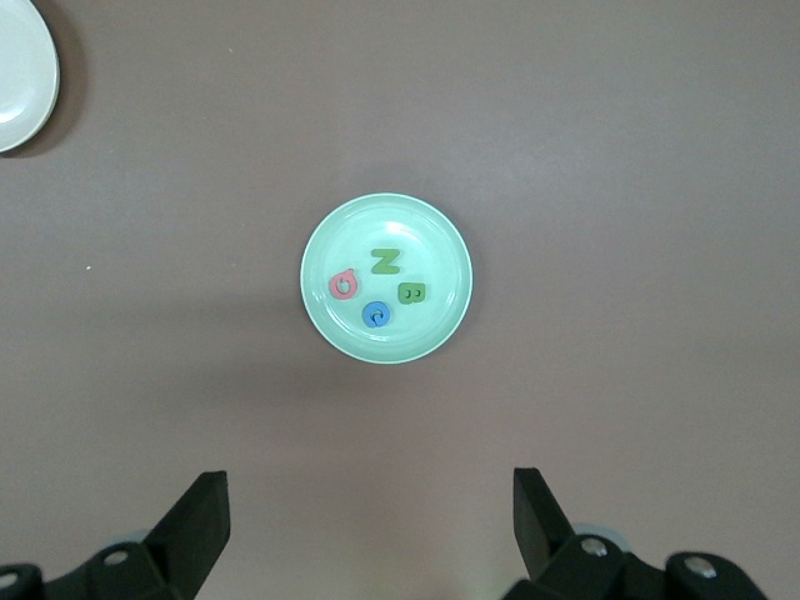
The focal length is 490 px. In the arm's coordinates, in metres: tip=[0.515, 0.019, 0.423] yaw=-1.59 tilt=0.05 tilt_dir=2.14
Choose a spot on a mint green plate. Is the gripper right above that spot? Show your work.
Mint green plate: pixel (384, 269)
Going straight down, the gripper lands at: (405, 300)
Gap right in the image ≈ -0.026 m
Gap up in the image ≈ 0.038 m
Image right, in the arm's axes = (cos(yaw), sin(yaw)) = (cos(-1.59), sin(-1.59)) = (-0.019, -1.000)
Image up, in the arm's axes = (-sin(yaw), cos(yaw)) = (1.000, -0.019)
Move = gap right × image right + gap up × image up = -0.026 × (-0.019, -1.000) + 0.038 × (1.000, -0.019) = (0.038, 0.025) m
Target = tip + move = (0.515, 0.019) + (0.038, 0.025) = (0.553, 0.044) m
Distance to move = √(0.038² + 0.025²) = 0.045 m
Lined up (within 0.02 m)? 0.045 ≥ 0.02, so no
